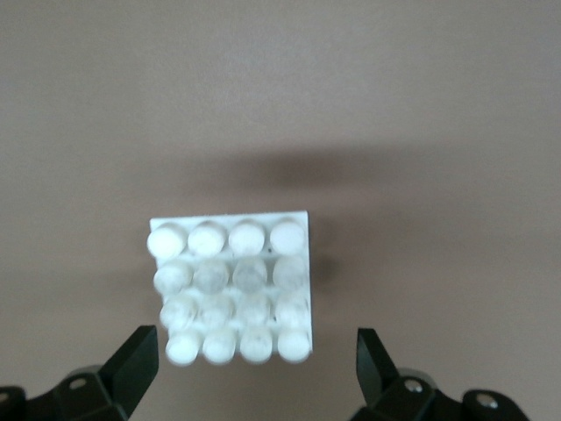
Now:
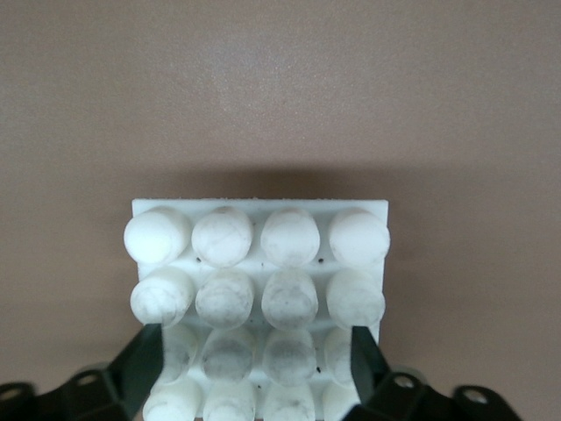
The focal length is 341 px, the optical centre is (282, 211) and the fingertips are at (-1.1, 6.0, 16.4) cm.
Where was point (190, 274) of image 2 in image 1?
[189, 263]
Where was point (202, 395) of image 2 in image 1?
[202, 337]
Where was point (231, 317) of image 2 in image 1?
[214, 287]
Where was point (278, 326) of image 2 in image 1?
[243, 291]
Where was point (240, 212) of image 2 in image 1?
[216, 224]
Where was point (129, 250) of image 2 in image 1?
[150, 251]
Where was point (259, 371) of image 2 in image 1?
[234, 320]
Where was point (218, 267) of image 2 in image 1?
[205, 258]
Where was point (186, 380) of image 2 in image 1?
[191, 328]
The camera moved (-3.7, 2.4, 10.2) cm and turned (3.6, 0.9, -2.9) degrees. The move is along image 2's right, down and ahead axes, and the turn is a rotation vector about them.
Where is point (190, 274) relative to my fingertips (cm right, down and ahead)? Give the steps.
Same point in image 1: (189, 263)
Lens distortion: small, but there's too little parallax to triangulate reliably
Depth ≈ 17.1 cm
Right of the camera = (x − centre x) × depth / focal length = (190 − 282) × 17.1 / 341 = -4.6 cm
Down from the camera = (y − centre y) × depth / focal length = (274 − 211) × 17.1 / 341 = 3.2 cm
Offset = (right, down, depth) − fingertips = (-4.6, 3.2, 17.1) − (-1.1, 6.0, 16.4) = (-3.5, -2.8, 0.7) cm
Would the fingertips close on that exact spot? no
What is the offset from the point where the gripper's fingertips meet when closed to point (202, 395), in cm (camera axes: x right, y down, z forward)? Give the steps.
Same point in image 1: (202, 337)
Lens distortion: small
With the camera's turn undone = (202, 337) rotated by (-3.6, -0.9, 2.9) degrees = (187, 358)
Shift in y = 358 − 395 = -37 px
Pixels from centre = 358 − 211 = 147 px
Depth = (focal length × move down − pixels from centre × move ahead) / shift = (341 × 2.4 − 147 × 10.2) / (-37) = (818.4 − 1499.4) / (-37) = -681 / (-37) = 18.4 cm
Right of the camera = (x − centre x) × depth / focal length = (202 − 282) × 18.4 / 341 = -4.3 cm
Down from the camera = (y − centre y) × depth / focal length = (395 − 211) × 18.4 / 341 = 9.9 cm
Offset = (right, down, depth) − fingertips = (-4.3, 9.9, 18.4) − (-1.1, 6.0, 16.4) = (-3.2, 3.9, 2.0) cm
Would the fingertips close on that exact spot? no
